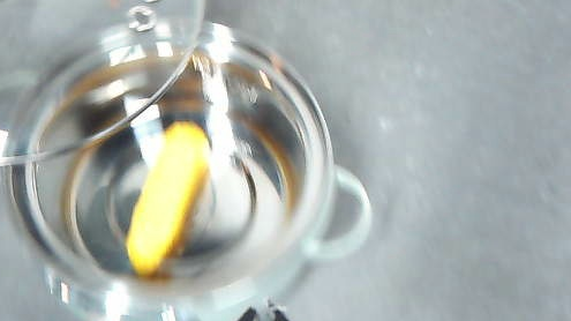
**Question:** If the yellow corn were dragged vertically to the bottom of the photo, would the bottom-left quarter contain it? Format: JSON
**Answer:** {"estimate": "yes"}

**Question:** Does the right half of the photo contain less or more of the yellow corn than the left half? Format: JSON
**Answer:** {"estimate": "less"}

